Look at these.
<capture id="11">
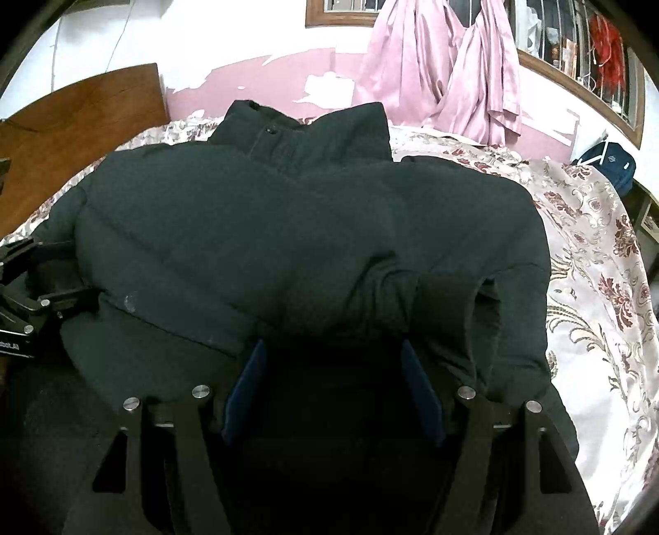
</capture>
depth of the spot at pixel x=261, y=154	250 millimetres.
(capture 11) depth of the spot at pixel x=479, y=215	148 millimetres.
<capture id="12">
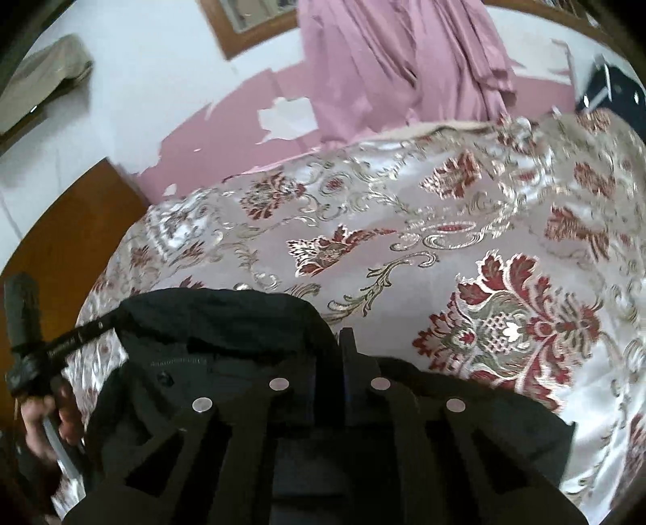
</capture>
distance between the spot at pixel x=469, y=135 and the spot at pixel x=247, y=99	737 millimetres.
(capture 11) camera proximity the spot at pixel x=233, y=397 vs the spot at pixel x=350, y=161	The spot at pixel x=233, y=397.
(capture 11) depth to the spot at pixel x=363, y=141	254 millimetres.
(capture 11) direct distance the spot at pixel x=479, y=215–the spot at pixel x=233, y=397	173 millimetres.
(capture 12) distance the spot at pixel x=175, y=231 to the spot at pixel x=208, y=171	375 millimetres.
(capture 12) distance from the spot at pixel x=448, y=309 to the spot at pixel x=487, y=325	40 millimetres.
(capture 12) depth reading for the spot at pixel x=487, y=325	174 millimetres.
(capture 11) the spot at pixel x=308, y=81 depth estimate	834 millimetres.
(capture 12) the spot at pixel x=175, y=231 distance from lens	745 millimetres.
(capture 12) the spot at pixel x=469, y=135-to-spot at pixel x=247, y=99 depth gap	199 millimetres.
